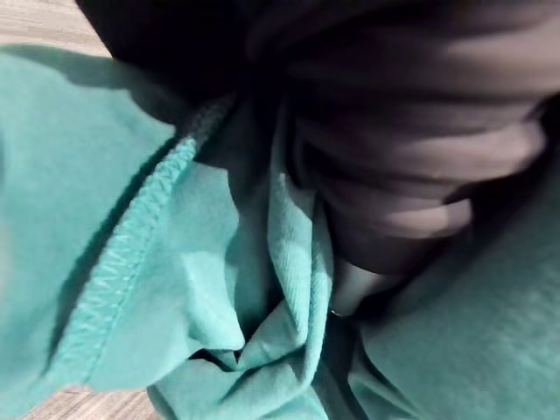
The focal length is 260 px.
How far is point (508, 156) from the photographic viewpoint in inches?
1.76

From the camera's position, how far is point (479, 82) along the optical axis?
3.8cm

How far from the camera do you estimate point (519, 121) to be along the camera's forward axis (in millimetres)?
44

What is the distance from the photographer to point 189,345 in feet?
0.220

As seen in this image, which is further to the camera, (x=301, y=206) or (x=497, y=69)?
(x=301, y=206)

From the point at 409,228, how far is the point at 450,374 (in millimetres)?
36

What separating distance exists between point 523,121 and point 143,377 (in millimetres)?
94

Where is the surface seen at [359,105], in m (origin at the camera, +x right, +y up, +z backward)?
(0.014, 0.021, -0.049)

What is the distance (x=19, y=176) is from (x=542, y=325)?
11.0cm

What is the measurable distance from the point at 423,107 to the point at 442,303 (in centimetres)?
4.3

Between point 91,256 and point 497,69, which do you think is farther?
point 91,256

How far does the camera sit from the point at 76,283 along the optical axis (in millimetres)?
59

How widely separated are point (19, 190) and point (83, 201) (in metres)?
0.011

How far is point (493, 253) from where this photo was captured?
0.053 meters

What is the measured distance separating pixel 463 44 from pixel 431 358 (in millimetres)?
66

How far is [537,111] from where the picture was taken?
0.043m

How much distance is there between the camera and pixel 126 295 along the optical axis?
6.0 centimetres

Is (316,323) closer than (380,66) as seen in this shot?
No

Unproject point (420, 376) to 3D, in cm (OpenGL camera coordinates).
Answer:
(3.4, -4.0, -6.8)

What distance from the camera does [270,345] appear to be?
0.069 meters

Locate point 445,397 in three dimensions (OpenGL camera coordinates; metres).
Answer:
(0.038, -0.043, -0.063)
